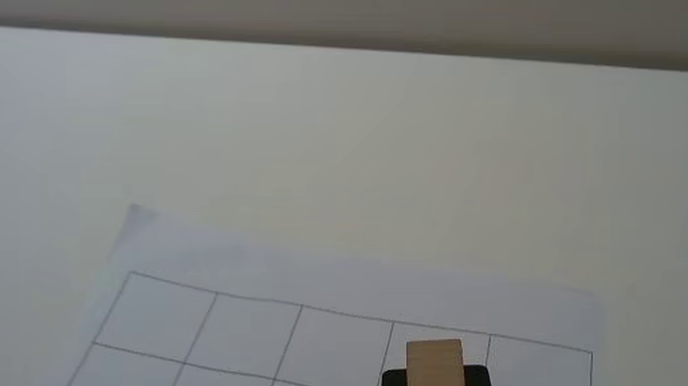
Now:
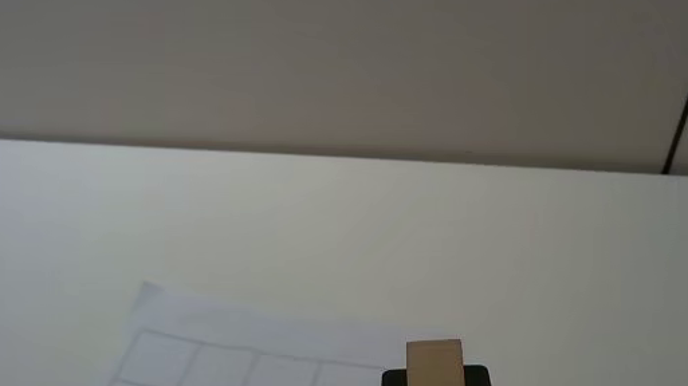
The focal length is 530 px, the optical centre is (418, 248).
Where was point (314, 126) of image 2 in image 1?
[356, 8]
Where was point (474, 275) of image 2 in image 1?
[586, 207]
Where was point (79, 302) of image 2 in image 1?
[38, 232]
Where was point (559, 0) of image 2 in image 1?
out of view
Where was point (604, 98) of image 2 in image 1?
out of view
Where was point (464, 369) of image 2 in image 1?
on the gripper
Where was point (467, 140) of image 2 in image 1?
[563, 31]
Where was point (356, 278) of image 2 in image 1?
[424, 207]
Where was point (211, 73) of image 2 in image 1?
out of view
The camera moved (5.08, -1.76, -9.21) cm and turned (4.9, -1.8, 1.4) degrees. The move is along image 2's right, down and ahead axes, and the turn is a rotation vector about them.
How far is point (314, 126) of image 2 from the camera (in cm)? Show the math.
In image 1: (356, 8)
Lens distortion: small
Corrected for the turn = (356, 8) rotated by (-4.9, 1.8, -1.4) degrees = (370, 63)
Parallax in y = 63 - 126 = -63 px
Pixels from centre = 63 - 248 = -185 px
Depth = (focal length * move down - pixels from centre * move ahead) / parallax = (530 * (-1.76) - (-185) * (-9.21)) / (-63) = (-932.8 - 1703.85) / (-63) = -2636.65 / (-63) = 41.9 cm
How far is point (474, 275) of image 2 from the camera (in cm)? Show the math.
In image 1: (586, 207)
Lens distortion: small
Corrected for the turn = (586, 207) rotated by (-4.9, 1.8, -1.4) degrees = (603, 248)
Parallax in x = 603 - 474 = 129 px
Pixels from centre = 603 - 418 = 185 px
Depth = (focal length * move right - pixels from centre * move ahead) / parallax = (530 * 5.08 - 185 * (-9.21)) / 129 = (2692.4 - (-1703.85)) / 129 = 4396.25 / 129 = 34.1 cm
